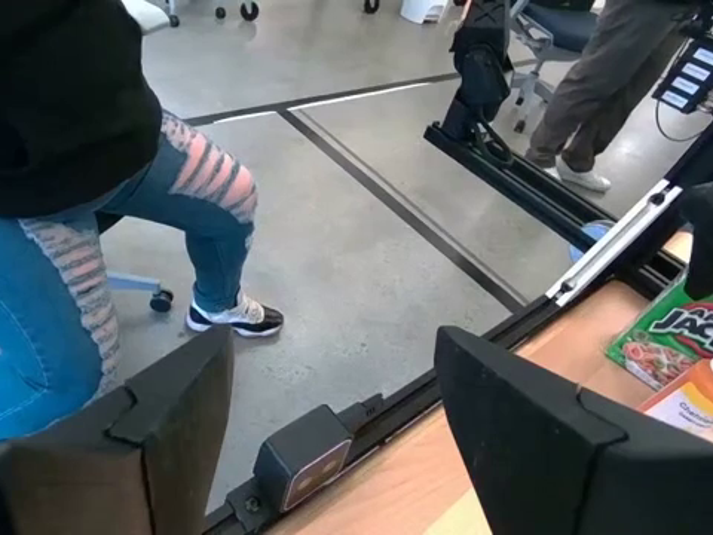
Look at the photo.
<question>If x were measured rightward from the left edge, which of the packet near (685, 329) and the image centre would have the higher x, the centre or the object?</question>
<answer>The object</answer>
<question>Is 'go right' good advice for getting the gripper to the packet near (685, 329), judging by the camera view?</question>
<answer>Yes</answer>
